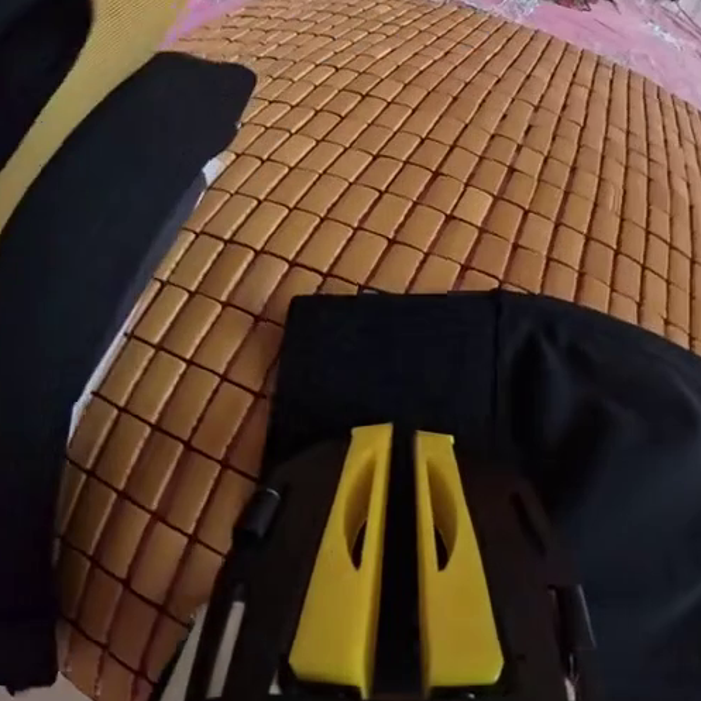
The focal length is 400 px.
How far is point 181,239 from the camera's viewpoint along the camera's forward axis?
0.24 metres

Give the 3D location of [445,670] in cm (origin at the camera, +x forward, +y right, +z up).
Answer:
(5.0, 1.4, -5.2)

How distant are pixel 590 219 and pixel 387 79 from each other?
22.1cm

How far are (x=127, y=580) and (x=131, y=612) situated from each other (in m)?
0.02

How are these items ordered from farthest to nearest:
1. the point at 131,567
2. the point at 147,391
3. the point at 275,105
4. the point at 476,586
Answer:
the point at 275,105 > the point at 147,391 > the point at 131,567 > the point at 476,586

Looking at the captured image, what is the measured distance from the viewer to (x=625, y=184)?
269 mm

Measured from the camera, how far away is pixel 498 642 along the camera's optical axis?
53 mm

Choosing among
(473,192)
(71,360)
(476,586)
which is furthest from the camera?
(473,192)

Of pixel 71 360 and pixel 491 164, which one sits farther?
pixel 491 164

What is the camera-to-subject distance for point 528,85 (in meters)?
0.34

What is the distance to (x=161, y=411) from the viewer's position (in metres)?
0.19

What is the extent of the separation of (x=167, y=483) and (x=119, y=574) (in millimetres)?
53

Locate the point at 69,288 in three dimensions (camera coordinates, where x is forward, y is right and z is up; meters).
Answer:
(0.117, -0.094, 0.024)

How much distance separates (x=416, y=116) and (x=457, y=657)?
0.35 metres

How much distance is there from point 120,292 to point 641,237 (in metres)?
0.32

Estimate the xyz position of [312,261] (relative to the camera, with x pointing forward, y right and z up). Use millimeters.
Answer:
(227, -22, 51)

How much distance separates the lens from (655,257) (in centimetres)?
23.2

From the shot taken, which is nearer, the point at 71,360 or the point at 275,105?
the point at 71,360

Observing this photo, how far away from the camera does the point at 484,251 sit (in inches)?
8.98

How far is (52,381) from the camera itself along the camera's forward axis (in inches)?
4.61

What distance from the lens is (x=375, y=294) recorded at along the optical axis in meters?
0.20

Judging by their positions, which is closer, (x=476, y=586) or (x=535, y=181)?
(x=476, y=586)

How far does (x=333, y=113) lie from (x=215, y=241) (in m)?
0.15
